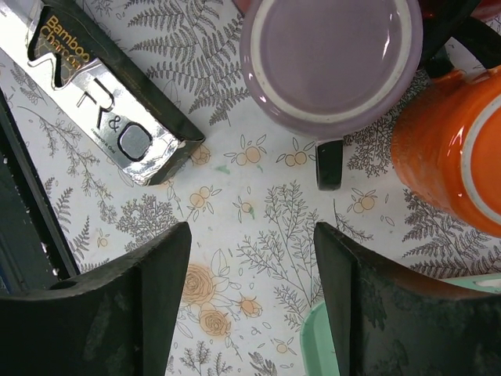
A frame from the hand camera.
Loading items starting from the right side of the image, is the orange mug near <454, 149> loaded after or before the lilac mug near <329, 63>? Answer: before
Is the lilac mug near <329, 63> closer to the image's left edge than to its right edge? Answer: no
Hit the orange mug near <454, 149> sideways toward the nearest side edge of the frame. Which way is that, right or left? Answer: right
